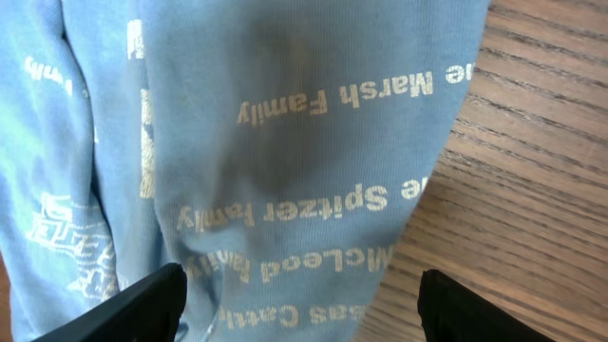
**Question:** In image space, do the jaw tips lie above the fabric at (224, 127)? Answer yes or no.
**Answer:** No.

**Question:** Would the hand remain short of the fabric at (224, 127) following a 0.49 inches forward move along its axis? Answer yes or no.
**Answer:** yes

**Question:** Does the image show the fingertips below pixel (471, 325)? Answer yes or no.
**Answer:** No.

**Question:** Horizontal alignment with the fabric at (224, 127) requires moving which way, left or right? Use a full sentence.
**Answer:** With the gripper as reference, the fabric at (224, 127) sits to the left.

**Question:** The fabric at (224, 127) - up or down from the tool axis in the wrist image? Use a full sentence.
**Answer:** In the camera picture, the vertical way to aim at the fabric at (224, 127) is up.

